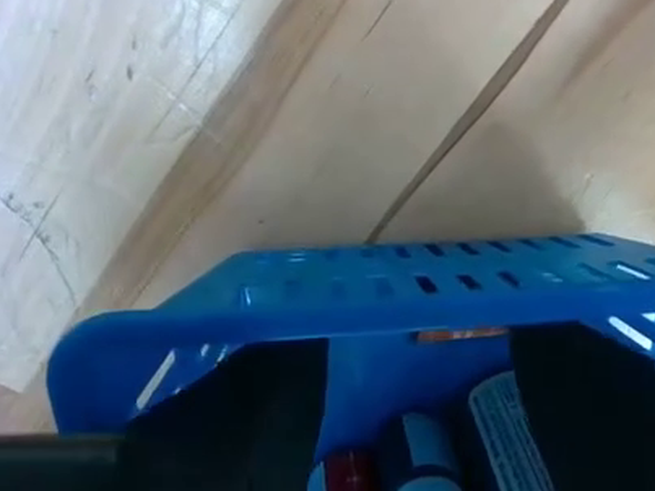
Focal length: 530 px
What's the z-distance of the spot at (597, 218) from the camera? Report lengths in m. Reply in plain English.
Maybe 0.123 m.
Which is at a greater distance from the camera, the spot at (477, 301) or the spot at (423, 54)? Reply in plain English.
My answer is the spot at (423, 54).
Could you tell me how far apart the spot at (524, 212) and the spot at (597, 218) really are? Report lengths in m. Reply in plain English.
They're about 0.019 m apart.
the depth at the spot at (340, 288)? Report lengths in m. Reply in plain English.
0.081 m, roughly.
i need the depth for the spot at (524, 212)
Report lengths in m. Reply in plain English.
It's roughly 0.121 m from the lens.
Please verify whether the lens is less than 0.077 m from the spot at (291, 44). Return a boolean.
false
I want to know how far the spot at (17, 275) is from the camera. Report lengths in m. Reply in plain English.
It's 0.122 m away.
